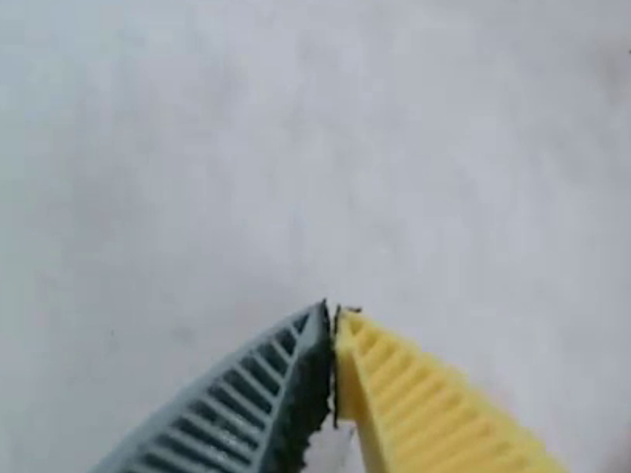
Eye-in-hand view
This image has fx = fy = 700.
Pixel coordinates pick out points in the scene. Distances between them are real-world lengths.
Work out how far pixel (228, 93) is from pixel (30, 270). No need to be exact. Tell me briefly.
Just about 0.08 metres.
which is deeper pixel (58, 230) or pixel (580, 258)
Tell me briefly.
pixel (58, 230)
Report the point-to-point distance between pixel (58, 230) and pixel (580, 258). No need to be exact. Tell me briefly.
Straight line: 0.15 metres.
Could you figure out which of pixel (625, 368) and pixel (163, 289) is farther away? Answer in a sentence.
The more distant is pixel (163, 289).
